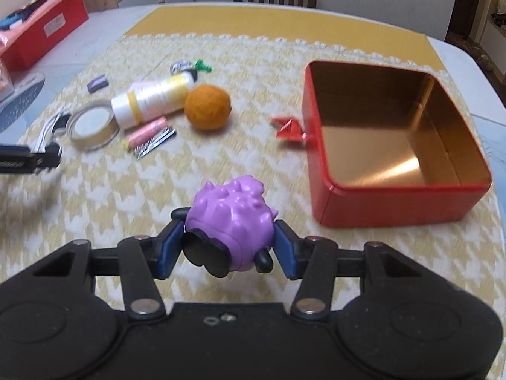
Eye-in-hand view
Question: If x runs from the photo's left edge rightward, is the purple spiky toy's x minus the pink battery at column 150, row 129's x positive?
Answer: Yes

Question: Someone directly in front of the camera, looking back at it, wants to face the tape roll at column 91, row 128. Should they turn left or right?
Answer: Right

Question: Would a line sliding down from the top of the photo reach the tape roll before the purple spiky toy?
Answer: Yes

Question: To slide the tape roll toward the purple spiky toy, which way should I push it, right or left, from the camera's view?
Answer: Right

